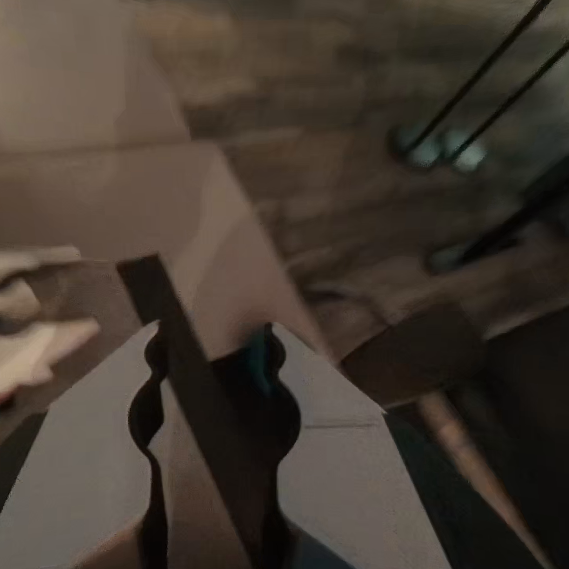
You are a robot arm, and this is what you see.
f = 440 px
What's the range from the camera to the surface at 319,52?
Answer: It's 221.4 cm away.
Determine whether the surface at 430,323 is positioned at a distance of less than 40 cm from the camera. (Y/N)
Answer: N
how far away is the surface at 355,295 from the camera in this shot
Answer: The surface at 355,295 sits about 152.9 cm away.
